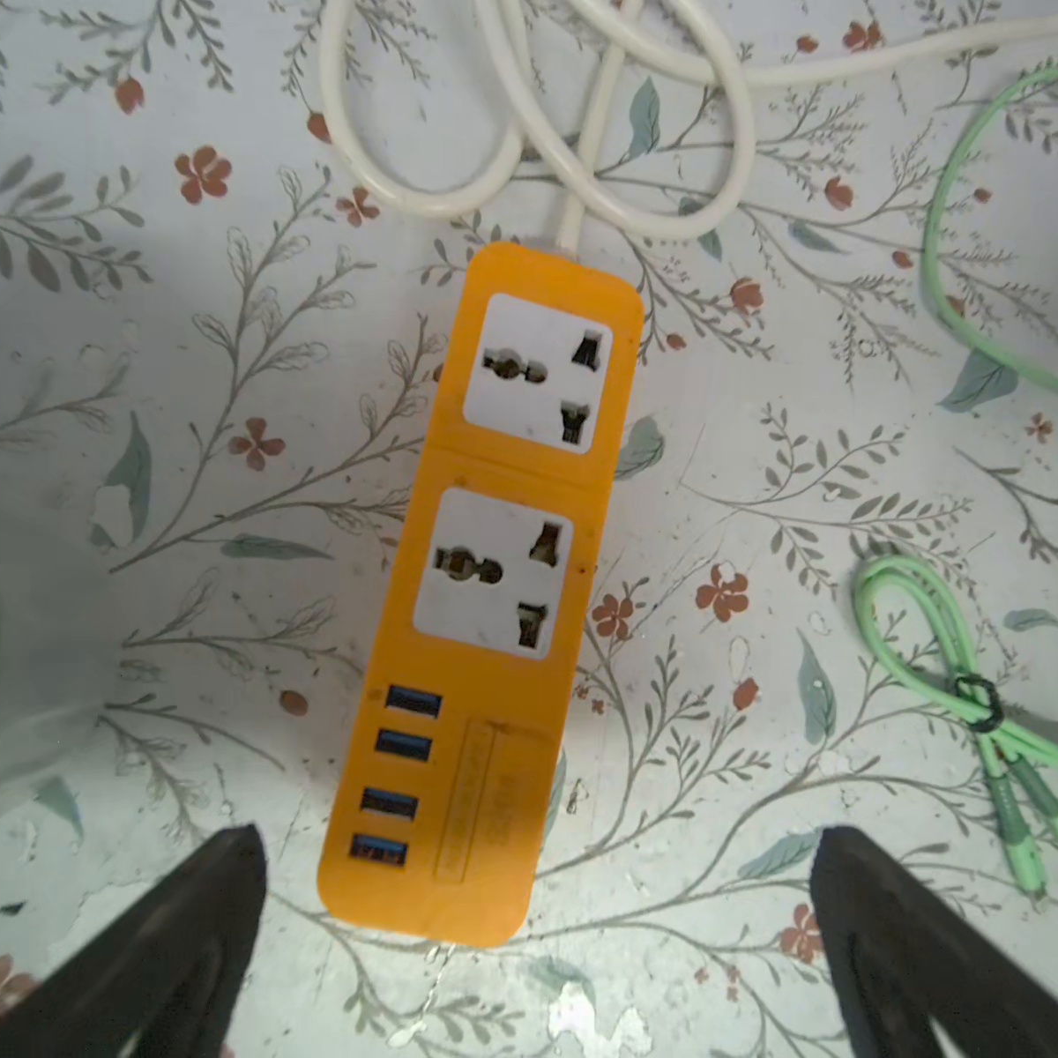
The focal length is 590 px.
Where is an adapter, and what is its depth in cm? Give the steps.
Position in the image: (437, 821)
Opposite edges: (391, 574), (581, 616)
Apparent size = √((581 - 391)² + (616 - 574)²) = 195 px
Actual size ≈ 4.5 cm
Depth = focal length · actual size / apparent size = 590 · 4.5 / 195 = 13.6 cm
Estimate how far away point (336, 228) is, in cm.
17.8
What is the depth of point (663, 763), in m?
0.170
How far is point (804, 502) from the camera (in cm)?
18.7
